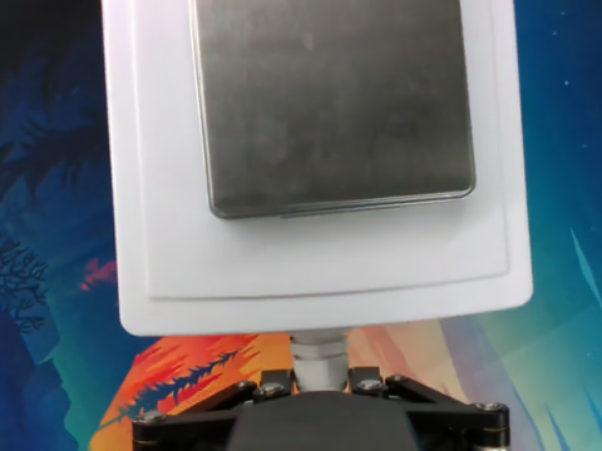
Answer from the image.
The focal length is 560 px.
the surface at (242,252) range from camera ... 22.5 cm
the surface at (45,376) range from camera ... 41.5 cm
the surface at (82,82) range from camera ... 42.1 cm
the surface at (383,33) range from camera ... 21.9 cm
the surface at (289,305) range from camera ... 22.6 cm
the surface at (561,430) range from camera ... 43.0 cm
